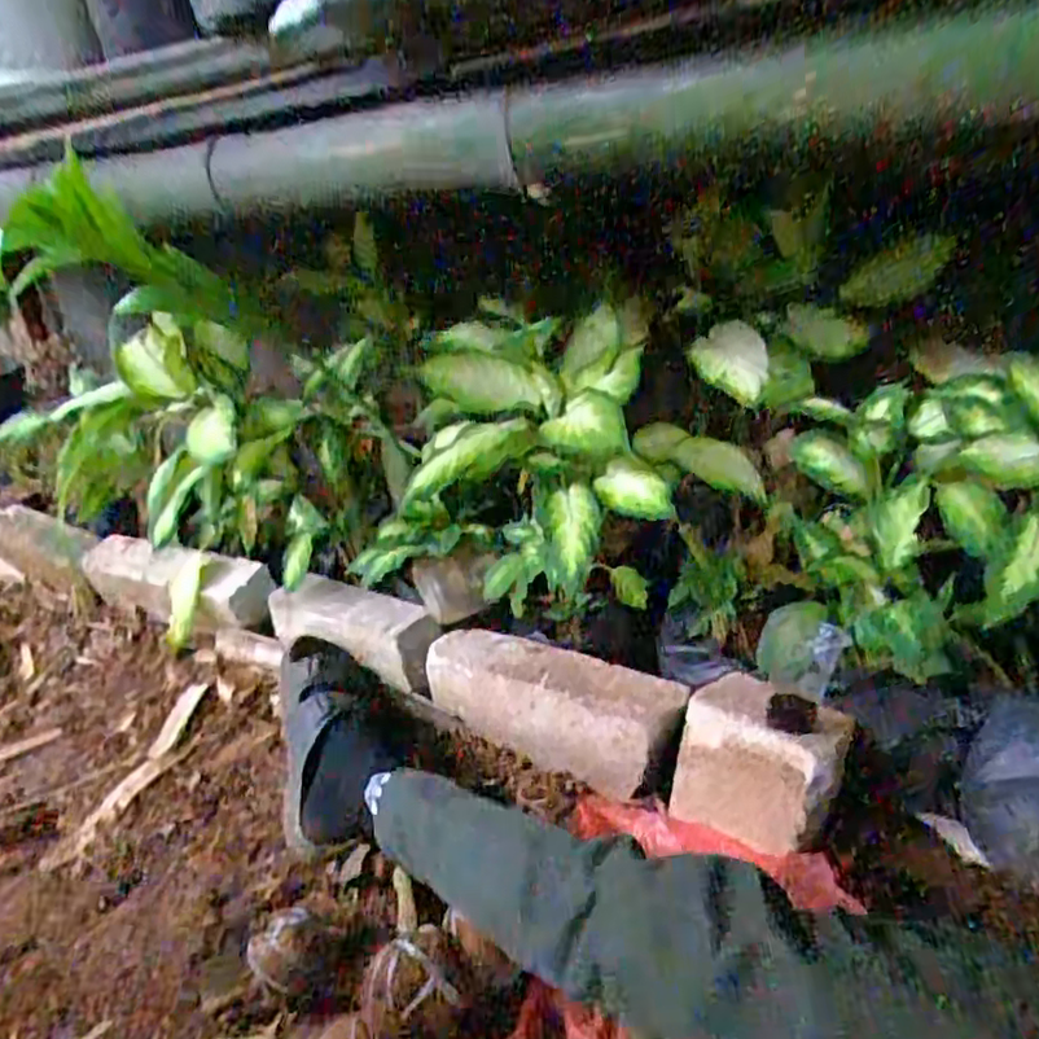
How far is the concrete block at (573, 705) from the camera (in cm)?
93.3
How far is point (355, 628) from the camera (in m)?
1.032
